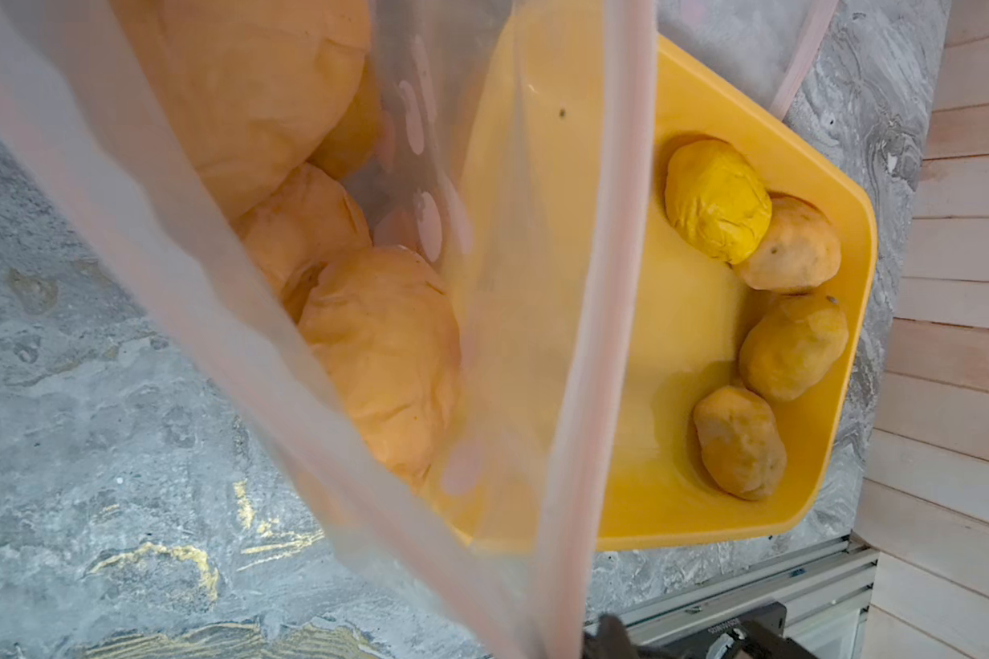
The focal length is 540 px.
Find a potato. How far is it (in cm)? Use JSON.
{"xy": [795, 258], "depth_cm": 38.5}
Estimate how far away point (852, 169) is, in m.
0.509
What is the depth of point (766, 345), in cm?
40.6
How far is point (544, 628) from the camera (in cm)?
8.8
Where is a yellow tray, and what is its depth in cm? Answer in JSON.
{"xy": [699, 312], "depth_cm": 41.0}
